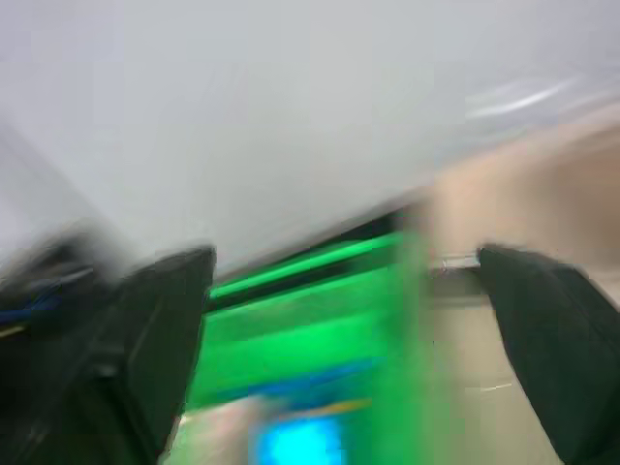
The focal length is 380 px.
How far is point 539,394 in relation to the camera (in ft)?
0.244

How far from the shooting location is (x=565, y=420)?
0.221ft

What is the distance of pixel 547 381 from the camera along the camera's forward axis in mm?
71

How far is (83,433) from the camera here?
0.054 meters

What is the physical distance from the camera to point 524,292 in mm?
78

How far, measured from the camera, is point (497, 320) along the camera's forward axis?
3.63 inches

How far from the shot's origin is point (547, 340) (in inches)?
2.77

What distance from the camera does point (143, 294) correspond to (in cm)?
6.8

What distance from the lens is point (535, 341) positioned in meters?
0.075

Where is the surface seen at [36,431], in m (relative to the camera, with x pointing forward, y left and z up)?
(0.049, 0.035, -0.026)

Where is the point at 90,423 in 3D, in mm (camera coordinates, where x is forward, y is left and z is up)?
(55, 32, -28)
